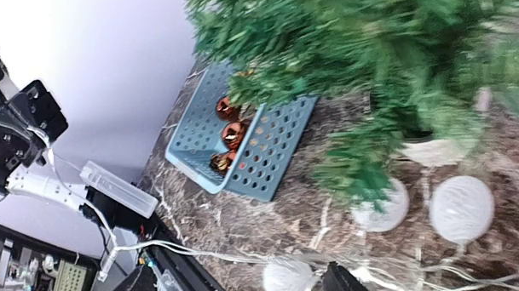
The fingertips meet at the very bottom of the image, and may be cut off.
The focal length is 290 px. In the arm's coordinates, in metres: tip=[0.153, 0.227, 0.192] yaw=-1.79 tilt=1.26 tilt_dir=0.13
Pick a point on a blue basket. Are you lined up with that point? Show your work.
Blue basket: at (255, 174)
Where the gripper would land if it went straight down: (403, 290)
Gap right in the image ≈ -0.127 m
Gap up in the image ≈ 0.156 m
Image right, in the arm's axes = (cos(yaw), sin(yaw)) = (cos(-1.79), sin(-1.79)) = (-0.217, -0.976)
Image up, in the arm's axes = (-sin(yaw), cos(yaw)) = (0.976, -0.217)
Move = gap right * image right + gap up * image up = -0.127 * (-0.217, -0.976) + 0.156 * (0.976, -0.217) = (0.180, 0.090) m
Goal = tip + move = (0.153, 0.227) + (0.180, 0.090) = (0.333, 0.317) m
Distance to move = sqrt(0.180^2 + 0.090^2) = 0.201 m
Lined up (within 0.02 m)? 0.201 >= 0.02, so no
